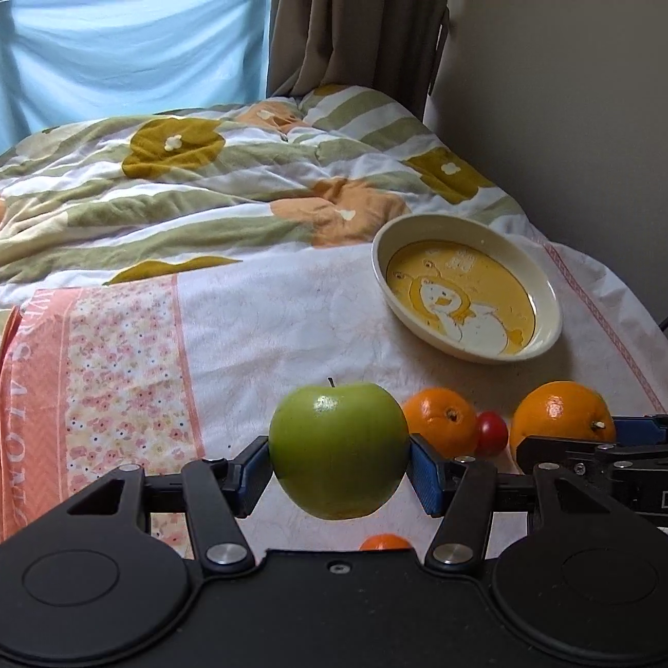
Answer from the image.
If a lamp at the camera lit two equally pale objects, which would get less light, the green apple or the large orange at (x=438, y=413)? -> the large orange
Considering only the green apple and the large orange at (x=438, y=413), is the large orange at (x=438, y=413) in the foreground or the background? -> the background
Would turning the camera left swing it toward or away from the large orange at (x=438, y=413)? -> away from
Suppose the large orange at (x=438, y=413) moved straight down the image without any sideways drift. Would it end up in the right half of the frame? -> yes
